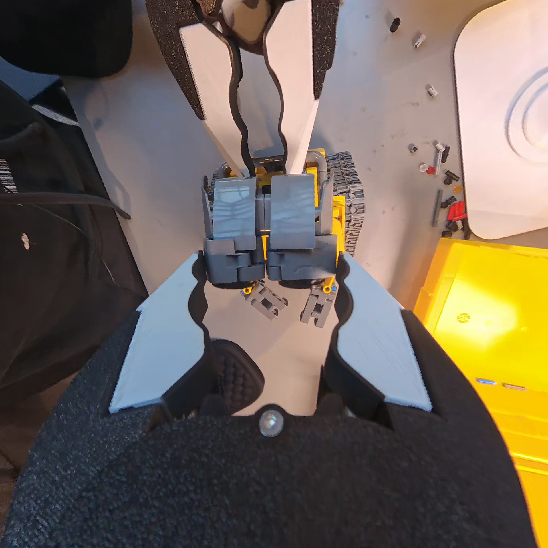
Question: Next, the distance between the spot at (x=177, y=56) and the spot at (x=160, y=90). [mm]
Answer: I get 202 mm.

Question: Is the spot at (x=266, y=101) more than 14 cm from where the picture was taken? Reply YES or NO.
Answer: YES.

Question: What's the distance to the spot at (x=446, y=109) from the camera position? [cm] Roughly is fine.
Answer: 25 cm or so.

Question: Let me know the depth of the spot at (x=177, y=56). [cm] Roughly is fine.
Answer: The spot at (x=177, y=56) sits about 13 cm away.

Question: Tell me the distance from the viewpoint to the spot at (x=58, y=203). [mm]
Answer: I'd estimate 252 mm.

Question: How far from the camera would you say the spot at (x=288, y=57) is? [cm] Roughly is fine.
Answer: Looks like 13 cm.

